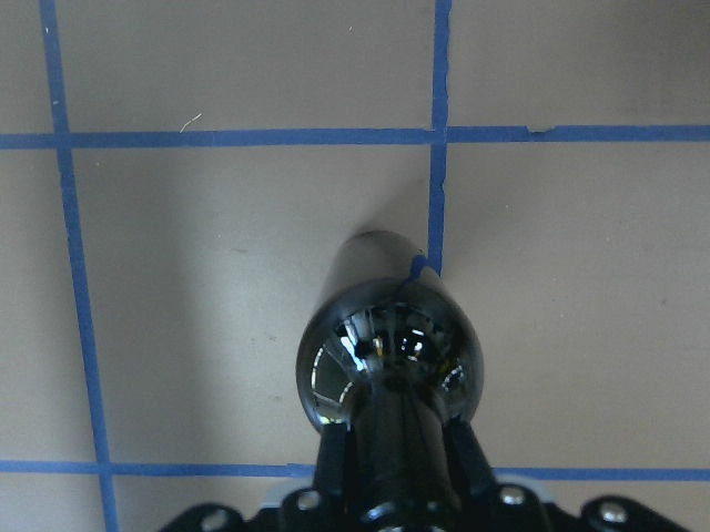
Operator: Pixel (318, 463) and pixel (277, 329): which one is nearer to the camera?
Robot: It looks like pixel (318, 463) is nearer.
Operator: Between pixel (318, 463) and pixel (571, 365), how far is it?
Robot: ~268 millimeters
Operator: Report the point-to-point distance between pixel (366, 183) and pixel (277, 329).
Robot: Around 117 millimeters.
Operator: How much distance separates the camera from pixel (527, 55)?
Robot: 308 millimeters.
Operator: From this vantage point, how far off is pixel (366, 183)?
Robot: The depth is 328 millimeters.
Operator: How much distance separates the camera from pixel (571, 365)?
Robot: About 350 millimeters.
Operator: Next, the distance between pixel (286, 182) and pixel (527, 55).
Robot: Straight line: 166 millimeters.
